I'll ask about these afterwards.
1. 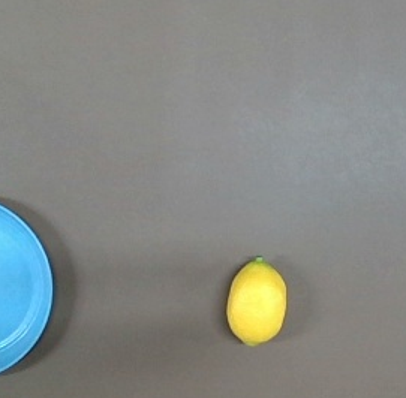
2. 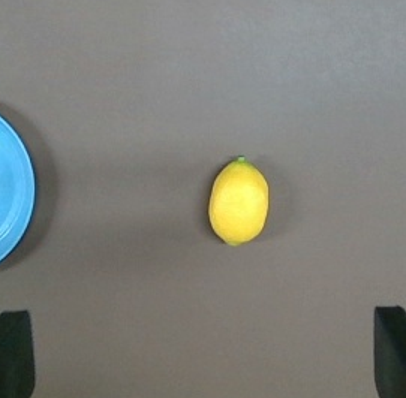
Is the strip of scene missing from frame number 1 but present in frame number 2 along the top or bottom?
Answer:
bottom
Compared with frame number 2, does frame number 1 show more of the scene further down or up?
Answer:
up
